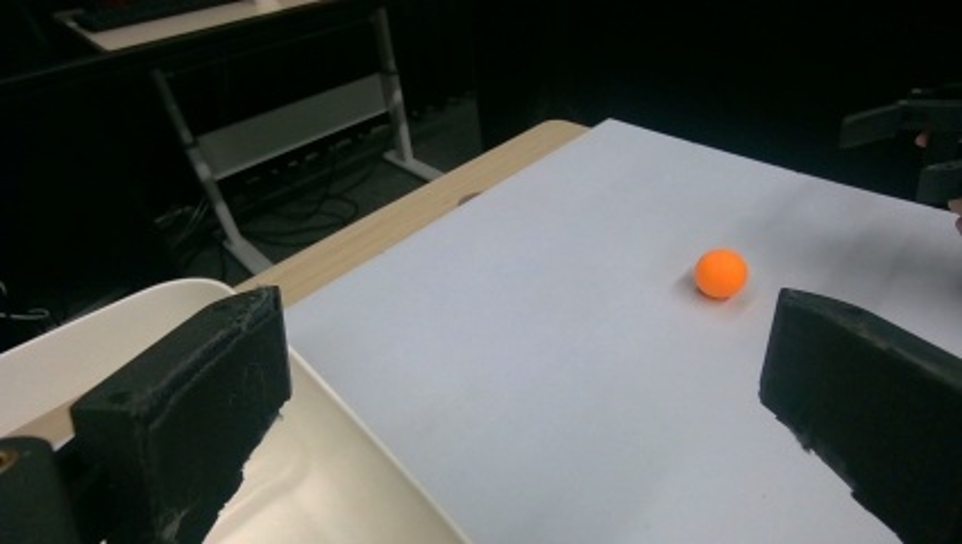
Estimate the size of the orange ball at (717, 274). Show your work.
Real size ≈ 3.9 cm
Edges: (695, 274), (747, 274)
Apparent size = 747 - 695 = 52 px
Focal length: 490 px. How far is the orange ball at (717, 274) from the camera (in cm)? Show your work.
Distance = focal length * real size / apparent size = 490 * 3.9 / 52 = 36.8 cm
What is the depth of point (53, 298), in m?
1.354
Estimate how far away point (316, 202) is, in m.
1.851
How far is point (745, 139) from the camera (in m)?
0.826
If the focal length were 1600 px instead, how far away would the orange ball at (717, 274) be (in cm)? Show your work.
Distance = focal length * real size / apparent size = 1600 * 3.9 / 52 = 120.0 cm
